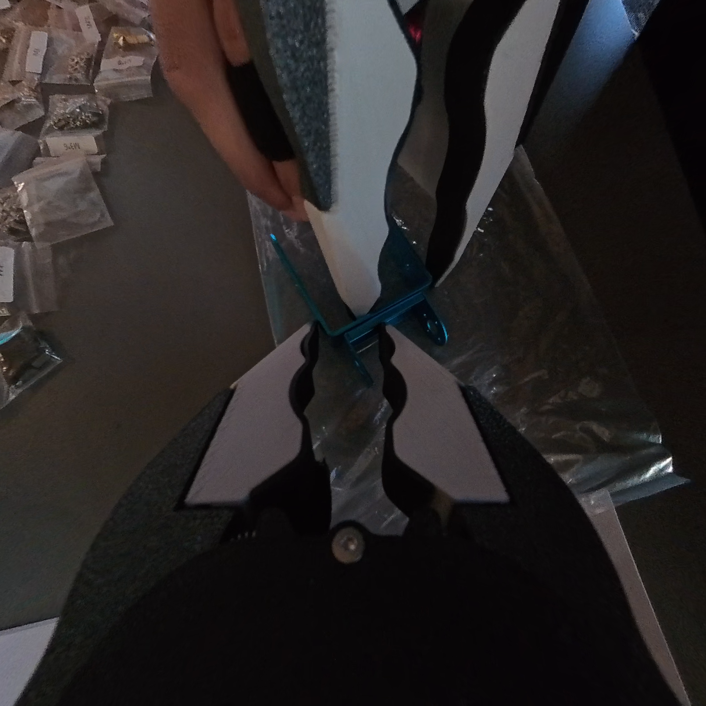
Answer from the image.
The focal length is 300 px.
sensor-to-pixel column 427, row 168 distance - 12.5 cm
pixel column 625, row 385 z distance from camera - 14.9 cm
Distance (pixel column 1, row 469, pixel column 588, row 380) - 29.3 cm
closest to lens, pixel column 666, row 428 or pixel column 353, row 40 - Pixel column 353, row 40
